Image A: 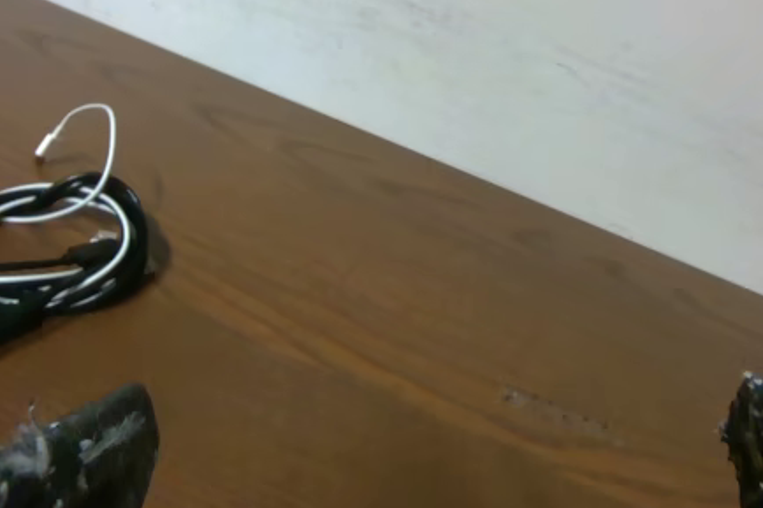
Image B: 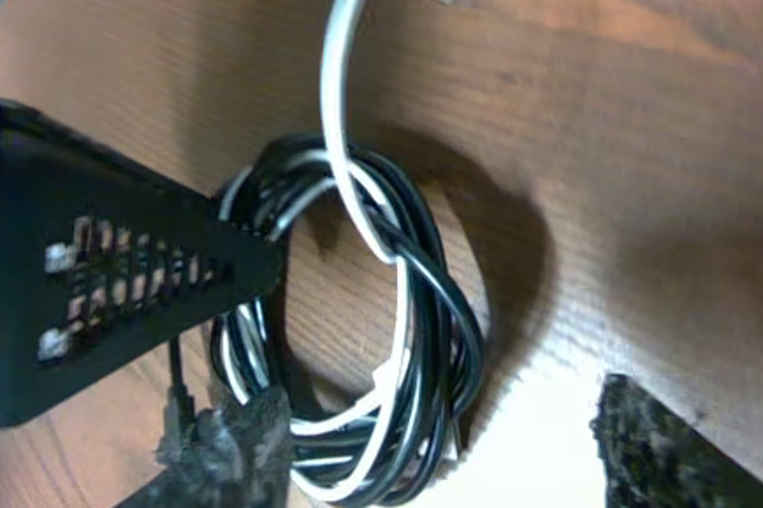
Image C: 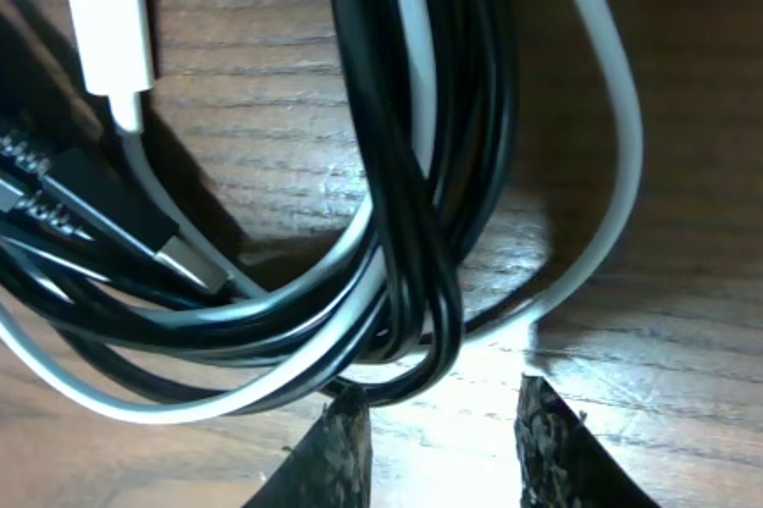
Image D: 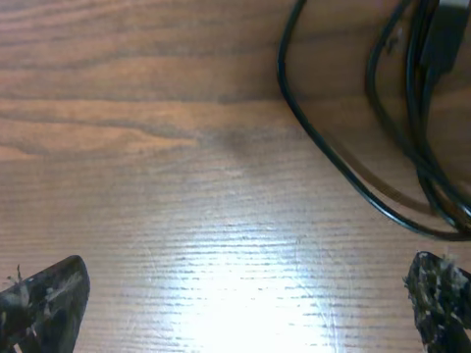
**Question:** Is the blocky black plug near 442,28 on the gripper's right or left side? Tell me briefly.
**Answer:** right

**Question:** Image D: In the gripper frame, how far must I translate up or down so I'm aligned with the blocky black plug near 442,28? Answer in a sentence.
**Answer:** Go 72 mm up.

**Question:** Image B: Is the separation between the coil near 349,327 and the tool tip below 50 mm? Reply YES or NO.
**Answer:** NO.

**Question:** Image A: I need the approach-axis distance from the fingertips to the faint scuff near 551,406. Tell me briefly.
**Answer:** 208 mm in the pointing direction.

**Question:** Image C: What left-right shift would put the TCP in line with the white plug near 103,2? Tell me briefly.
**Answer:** About 51 mm to the left.

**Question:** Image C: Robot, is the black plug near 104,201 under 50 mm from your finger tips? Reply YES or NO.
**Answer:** NO.

